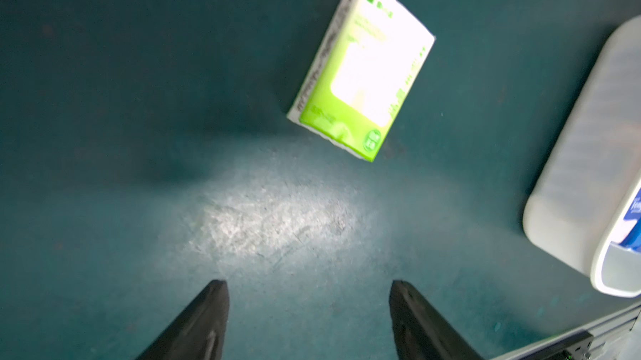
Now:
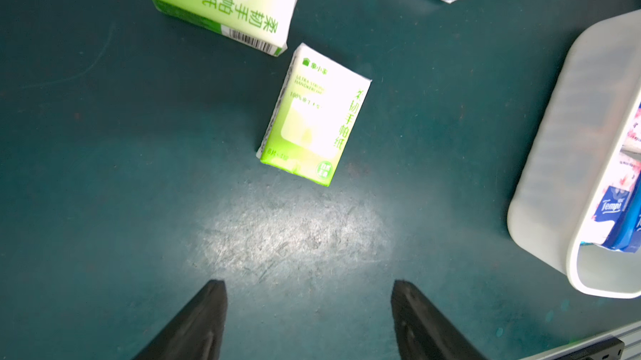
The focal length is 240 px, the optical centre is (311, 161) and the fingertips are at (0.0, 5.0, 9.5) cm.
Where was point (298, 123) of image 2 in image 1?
[352, 77]
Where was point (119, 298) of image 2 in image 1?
[96, 287]
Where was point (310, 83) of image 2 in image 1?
[372, 27]
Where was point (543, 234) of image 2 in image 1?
[567, 231]
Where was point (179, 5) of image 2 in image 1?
out of view
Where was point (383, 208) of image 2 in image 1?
[411, 194]
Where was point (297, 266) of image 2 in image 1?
[317, 254]
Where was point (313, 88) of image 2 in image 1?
[374, 34]
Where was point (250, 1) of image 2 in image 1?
out of view
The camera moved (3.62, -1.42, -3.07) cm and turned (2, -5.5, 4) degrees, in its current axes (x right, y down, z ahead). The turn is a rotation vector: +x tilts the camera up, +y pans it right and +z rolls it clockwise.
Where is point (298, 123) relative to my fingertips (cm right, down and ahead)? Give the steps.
In image 1: (352, 77)
Lens distortion: small
Without the rotation = (352, 77) rotated by (-2, 5.5, -4) degrees = (370, 81)
Disparity in x = 370 - 298 = 72 px
Pixels from centre = 370 - 311 = 59 px
Depth = (focal length × move right - pixels from centre × move ahead) / disparity = (240 × 3.62 - 59 × (-3.07)) / 72 = (868.8 - (-181.13)) / 72 = 1049.93 / 72 = 14.6 cm
Right of the camera = (x - centre x) × depth / focal length = (298 - 311) × 14.6 / 240 = -0.8 cm
Down from the camera = (y - centre y) × depth / focal length = (123 - 161) × 14.6 / 240 = -2.3 cm
From the fingertips = (right, down, depth) - fingertips = (-0.8, -2.3, 14.6) - (0.0, 5.0, 9.5) = (-0.8, -7.3, 5.1) cm
Between the fingers? no
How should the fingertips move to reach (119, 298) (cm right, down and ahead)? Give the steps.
In image 1: (96, 287)
Lens distortion: small
Without the rotation = (96, 287) rotated by (-2, 5.5, -4) degrees = (140, 301)
Disparity in x = 140 - 119 = 21 px
Pixels from centre = 140 - 311 = -171 px
Depth = (focal length × move right - pixels from centre × move ahead) / disparity = (240 × 3.62 - (-171) × (-3.07)) / 21 = (868.8 - 524.97) / 21 = 343.83 / 21 = 16.4 cm
Right of the camera ≈ -13.2 cm
Down from the camera ≈ 8.8 cm
From the fingertips = (right, down, depth) - fingertips = (-13.2, 8.8, 16.4) - (0.0, 5.0, 9.5) = (-13.2, 3.8, 6.9) cm
Between the fingers? no
